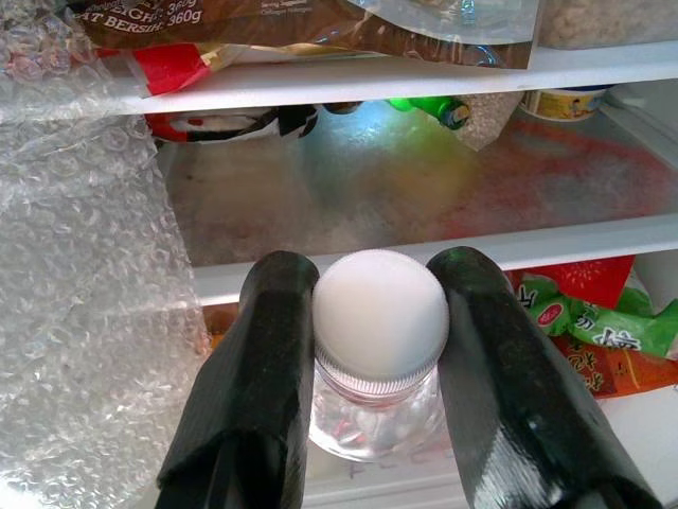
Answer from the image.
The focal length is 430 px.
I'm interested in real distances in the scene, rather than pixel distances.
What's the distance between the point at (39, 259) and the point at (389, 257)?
160 mm.

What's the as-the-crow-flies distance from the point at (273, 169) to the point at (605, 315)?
370 mm.

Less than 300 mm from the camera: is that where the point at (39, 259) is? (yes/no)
Yes.

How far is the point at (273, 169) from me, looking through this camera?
446 mm.

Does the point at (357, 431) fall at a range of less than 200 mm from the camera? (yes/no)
Yes.

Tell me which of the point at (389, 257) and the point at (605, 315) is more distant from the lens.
The point at (605, 315).

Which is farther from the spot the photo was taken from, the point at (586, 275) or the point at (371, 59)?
The point at (586, 275).

